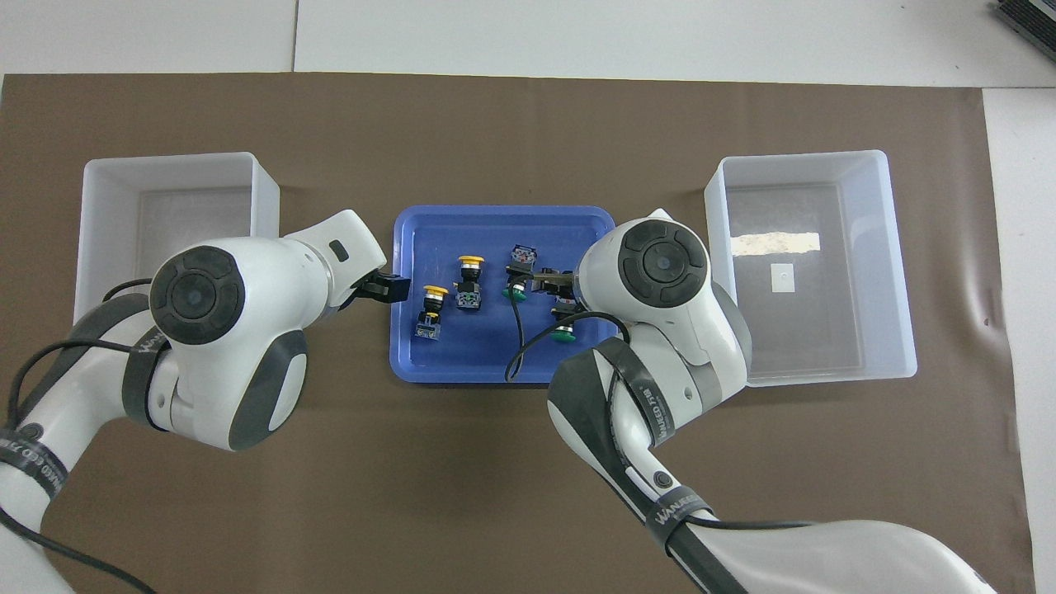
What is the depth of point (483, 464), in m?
0.849
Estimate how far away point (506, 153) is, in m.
0.915
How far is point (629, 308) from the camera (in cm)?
45.2
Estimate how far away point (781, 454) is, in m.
0.852
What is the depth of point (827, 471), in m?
0.850
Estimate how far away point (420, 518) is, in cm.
83.2
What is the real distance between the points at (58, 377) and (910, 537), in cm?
61.3
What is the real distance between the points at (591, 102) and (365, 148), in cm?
37.6
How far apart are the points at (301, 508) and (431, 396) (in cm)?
24.7
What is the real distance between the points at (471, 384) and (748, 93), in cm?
65.0
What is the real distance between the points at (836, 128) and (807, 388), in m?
0.429
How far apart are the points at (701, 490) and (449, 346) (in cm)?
43.8
